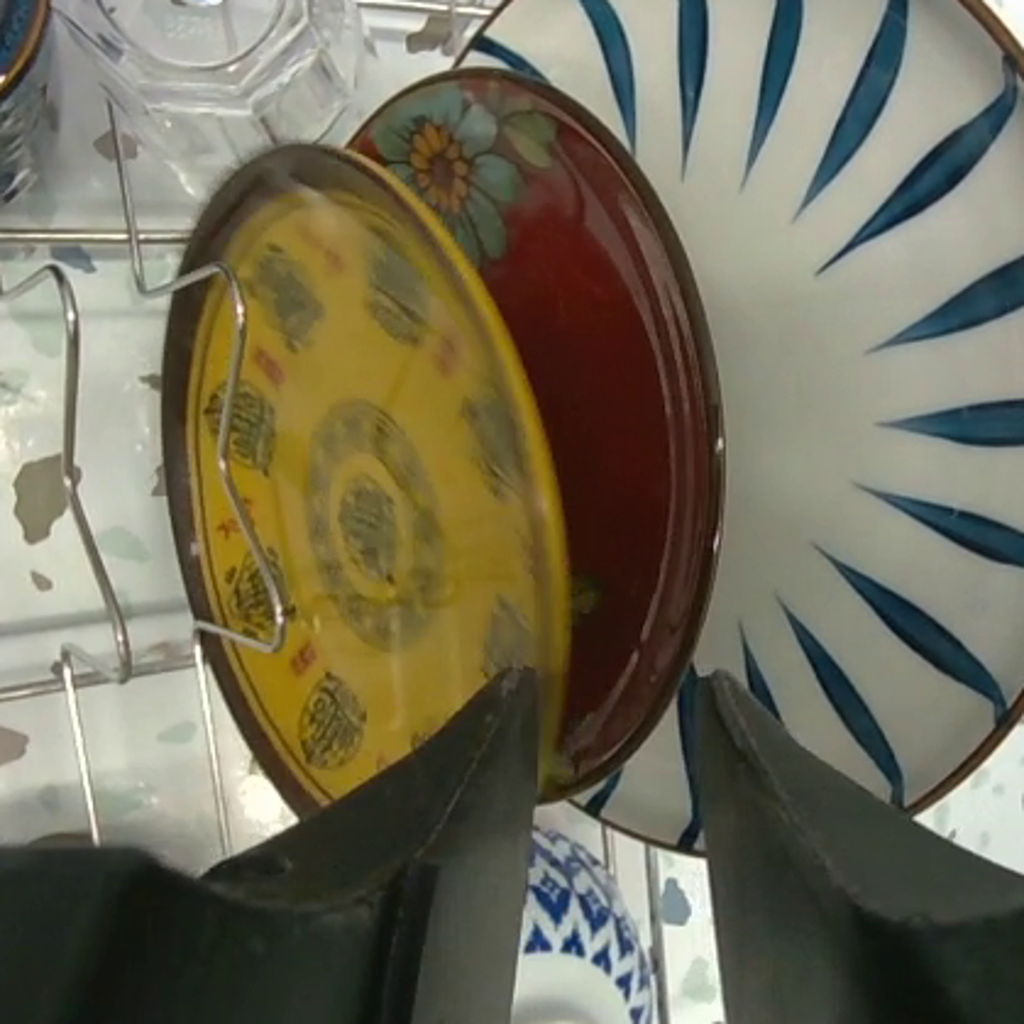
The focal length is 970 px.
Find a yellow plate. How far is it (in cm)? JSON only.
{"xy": [392, 463], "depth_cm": 18.2}
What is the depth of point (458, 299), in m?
0.156
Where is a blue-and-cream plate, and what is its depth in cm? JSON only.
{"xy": [854, 145], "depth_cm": 18.0}
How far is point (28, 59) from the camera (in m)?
0.170
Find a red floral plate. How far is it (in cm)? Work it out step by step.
Location: (565, 230)
Edges: (474, 68), (679, 677)
Size in the image = √((679 − 474)² + (677 − 68)²) = 643 px
Actual size ≈ 13.0 cm
Depth = focal length × actual size / size in the image = 970 × 13.0 / 643 = 19.6 cm
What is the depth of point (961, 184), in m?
0.167
